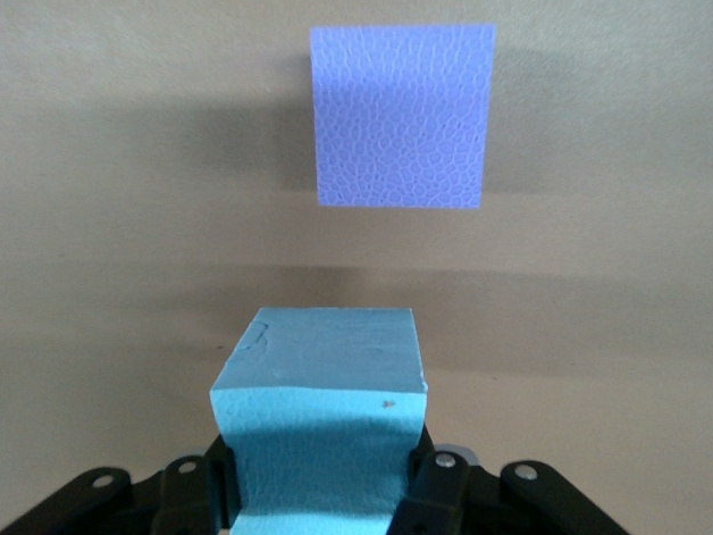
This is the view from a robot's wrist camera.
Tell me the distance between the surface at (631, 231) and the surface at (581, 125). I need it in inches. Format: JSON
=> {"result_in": 2.3}
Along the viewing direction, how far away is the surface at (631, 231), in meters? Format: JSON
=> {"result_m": 0.207}
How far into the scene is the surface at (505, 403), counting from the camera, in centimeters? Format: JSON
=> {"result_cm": 25.2}
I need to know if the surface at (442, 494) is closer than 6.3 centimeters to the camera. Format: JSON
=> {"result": false}
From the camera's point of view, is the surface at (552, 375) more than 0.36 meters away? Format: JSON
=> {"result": false}
